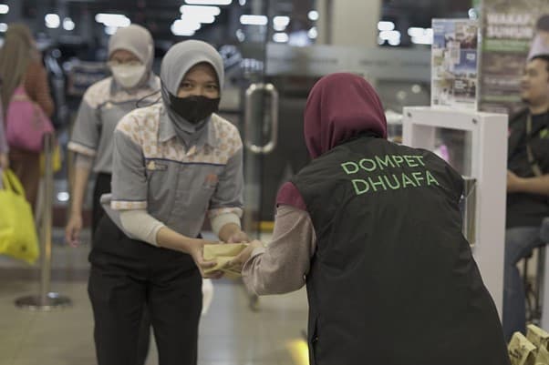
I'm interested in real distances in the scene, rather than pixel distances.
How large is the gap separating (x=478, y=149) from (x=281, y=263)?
4.50ft

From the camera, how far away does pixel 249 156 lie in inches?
271

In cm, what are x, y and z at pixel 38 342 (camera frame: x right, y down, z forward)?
(-129, 88, 531)

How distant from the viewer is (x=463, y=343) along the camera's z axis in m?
2.37

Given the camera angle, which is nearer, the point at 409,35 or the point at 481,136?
the point at 481,136

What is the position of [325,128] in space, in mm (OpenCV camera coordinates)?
(131, -140, 2514)

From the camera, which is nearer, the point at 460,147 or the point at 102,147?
the point at 102,147

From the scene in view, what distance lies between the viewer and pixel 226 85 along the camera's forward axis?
762 centimetres

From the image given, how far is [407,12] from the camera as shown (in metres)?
8.38

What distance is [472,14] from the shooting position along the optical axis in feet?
25.2

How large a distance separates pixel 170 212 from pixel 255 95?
3376mm

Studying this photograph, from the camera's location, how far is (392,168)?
2.43 m

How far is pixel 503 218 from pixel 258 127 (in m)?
3.19

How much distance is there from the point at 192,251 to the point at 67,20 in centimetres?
605

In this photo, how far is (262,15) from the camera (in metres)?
6.85

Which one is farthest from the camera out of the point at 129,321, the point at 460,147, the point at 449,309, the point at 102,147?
the point at 460,147

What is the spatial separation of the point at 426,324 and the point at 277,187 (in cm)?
543

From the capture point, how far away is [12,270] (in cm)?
700

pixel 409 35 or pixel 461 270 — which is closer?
pixel 461 270

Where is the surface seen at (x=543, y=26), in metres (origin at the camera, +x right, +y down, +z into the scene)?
(1.86, -1.08, 6.69)

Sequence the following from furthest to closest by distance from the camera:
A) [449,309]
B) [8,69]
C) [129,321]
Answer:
[8,69], [129,321], [449,309]

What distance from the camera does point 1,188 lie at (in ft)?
18.8

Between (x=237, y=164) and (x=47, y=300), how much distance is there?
10.1 ft
